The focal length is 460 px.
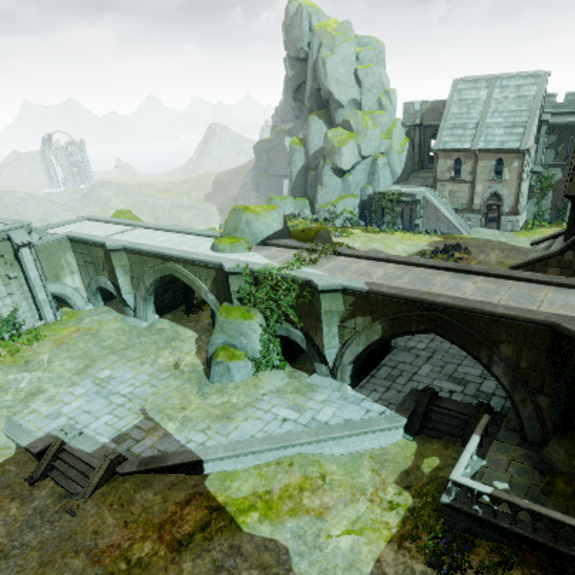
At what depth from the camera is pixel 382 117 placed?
2000 inches

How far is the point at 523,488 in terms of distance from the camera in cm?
1353

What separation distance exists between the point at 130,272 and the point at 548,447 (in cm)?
2311

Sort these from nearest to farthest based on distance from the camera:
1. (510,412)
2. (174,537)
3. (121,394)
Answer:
(174,537) → (510,412) → (121,394)

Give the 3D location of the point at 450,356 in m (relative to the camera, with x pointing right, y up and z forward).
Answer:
(8.02, -3.44, 21.60)

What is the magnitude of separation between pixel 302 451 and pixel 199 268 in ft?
35.5

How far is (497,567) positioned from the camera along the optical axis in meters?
12.0

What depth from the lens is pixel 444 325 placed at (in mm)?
15891

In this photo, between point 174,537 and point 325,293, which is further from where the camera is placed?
point 325,293

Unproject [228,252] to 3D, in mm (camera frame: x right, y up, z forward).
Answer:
(-2980, 1656, 24169)

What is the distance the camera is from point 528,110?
42.0 meters

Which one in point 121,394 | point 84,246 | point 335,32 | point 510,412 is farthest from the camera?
point 335,32

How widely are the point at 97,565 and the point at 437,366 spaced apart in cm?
1574

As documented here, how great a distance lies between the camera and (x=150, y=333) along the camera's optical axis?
89.4 feet

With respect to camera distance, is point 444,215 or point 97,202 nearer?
point 444,215

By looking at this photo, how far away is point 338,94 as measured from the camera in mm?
50908

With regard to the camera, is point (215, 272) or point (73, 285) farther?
point (73, 285)

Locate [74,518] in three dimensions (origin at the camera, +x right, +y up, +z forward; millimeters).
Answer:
(-7399, -8109, 15538)

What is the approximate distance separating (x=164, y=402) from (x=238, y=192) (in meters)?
64.0

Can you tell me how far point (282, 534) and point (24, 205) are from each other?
263 feet

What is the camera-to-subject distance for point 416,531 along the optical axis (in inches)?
539

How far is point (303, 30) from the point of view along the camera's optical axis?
55.6 metres

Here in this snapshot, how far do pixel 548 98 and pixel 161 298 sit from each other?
42.4 meters
